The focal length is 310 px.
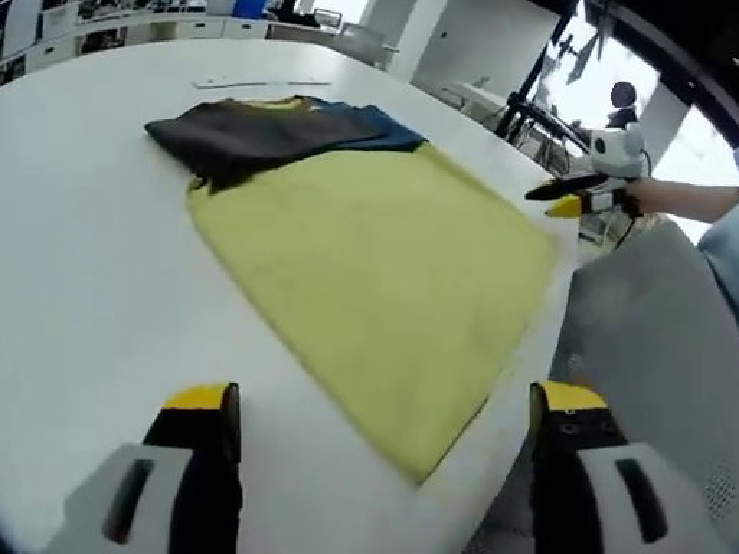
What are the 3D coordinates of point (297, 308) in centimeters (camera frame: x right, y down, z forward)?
(-4.2, 1.9, 17.2)

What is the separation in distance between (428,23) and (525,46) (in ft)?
5.151

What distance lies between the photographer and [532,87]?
2.702 feet

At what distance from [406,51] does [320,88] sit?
168.95 inches

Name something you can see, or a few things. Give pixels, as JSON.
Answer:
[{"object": "white table", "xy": [36, 279]}]

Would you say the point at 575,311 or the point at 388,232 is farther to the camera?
the point at 575,311

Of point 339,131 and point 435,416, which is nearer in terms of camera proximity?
point 435,416

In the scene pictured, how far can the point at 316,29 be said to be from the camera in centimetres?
209.9

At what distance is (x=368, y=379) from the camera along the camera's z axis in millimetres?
158

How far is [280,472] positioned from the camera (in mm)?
110

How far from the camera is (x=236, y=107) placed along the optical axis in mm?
319

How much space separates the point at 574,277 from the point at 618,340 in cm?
14.6

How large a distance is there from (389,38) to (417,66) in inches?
44.50

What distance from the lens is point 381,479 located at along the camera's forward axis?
0.399 ft

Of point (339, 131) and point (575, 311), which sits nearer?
point (575, 311)

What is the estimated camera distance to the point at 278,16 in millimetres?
1867

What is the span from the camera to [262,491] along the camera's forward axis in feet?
0.332

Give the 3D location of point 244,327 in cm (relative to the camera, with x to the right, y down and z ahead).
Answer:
(-6.7, 2.8, 15.3)
